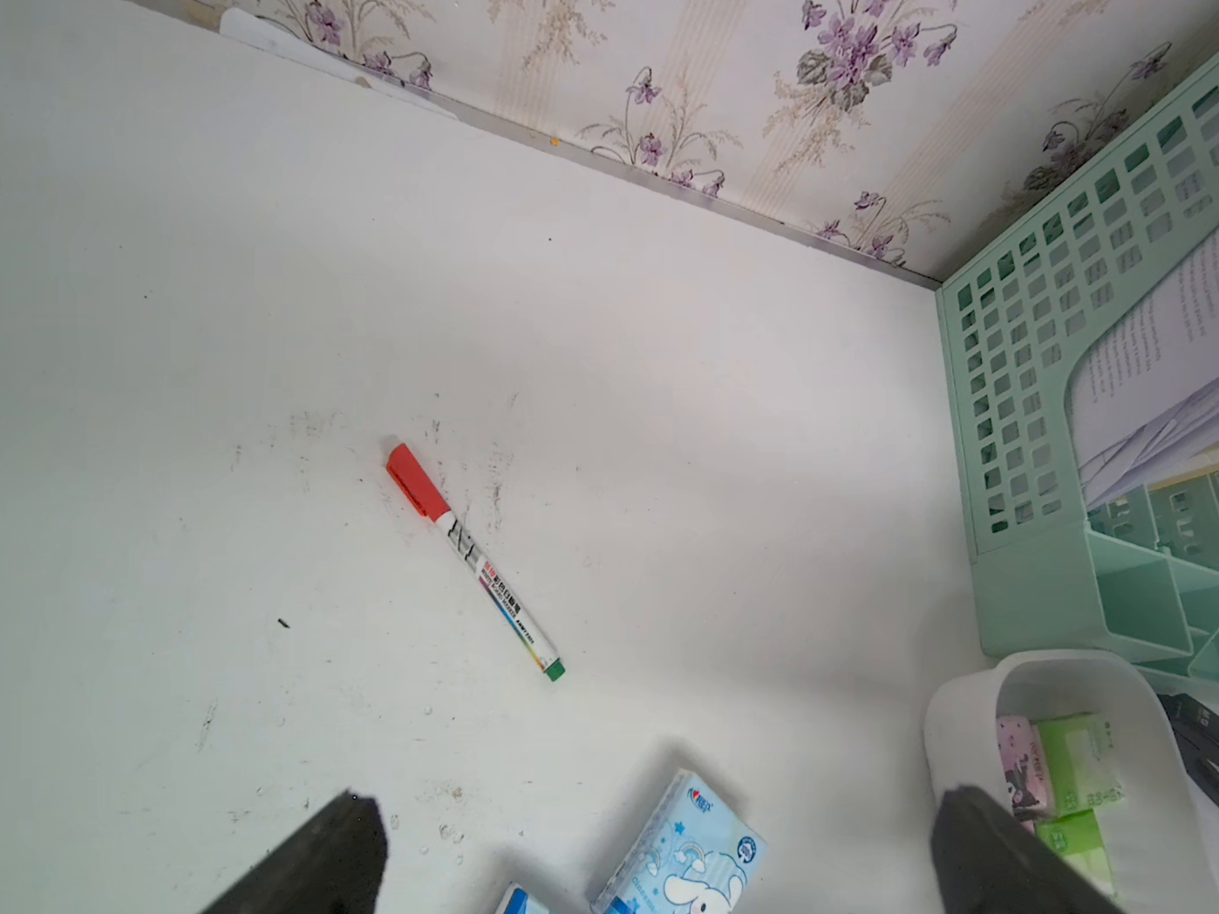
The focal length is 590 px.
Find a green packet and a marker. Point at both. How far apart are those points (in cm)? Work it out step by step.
Green packet: pixel (1077, 741), depth ≈ 37.9 cm
Marker: pixel (408, 476), depth ≈ 31.0 cm
Offset in the image plane ≈ 43.3 cm
Depth offset = 37.9 - 31.0 = 6.9 cm
Straight-line distance = √(offset in the image plane² + depth offset²) = √(43.3² + 6.9²) = 43.8 cm
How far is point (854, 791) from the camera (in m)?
0.356
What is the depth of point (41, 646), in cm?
24.1
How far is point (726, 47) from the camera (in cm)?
41.7
